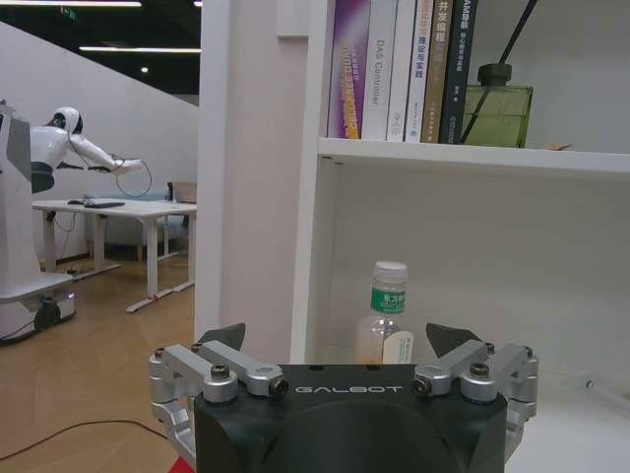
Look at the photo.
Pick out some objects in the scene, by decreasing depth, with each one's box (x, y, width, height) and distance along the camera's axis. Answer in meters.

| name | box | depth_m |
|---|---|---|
| white desk | [32, 198, 165, 114] | 2.939 |
| white shelf | [0, 273, 73, 31] | 2.400 |
| white desk | [506, 372, 124, 101] | 0.507 |
| green glass diffuser bottle | [462, 63, 72, 85] | 0.499 |
| book | [361, 0, 37, 141] | 0.463 |
| book | [328, 0, 42, 139] | 0.461 |
| clear plastic bottle | [356, 261, 57, 104] | 0.458 |
| book | [421, 0, 32, 143] | 0.453 |
| book | [439, 0, 39, 144] | 0.448 |
| book | [405, 0, 29, 143] | 0.447 |
| book | [387, 0, 30, 142] | 0.447 |
| white shelf | [318, 138, 312, 43] | 0.405 |

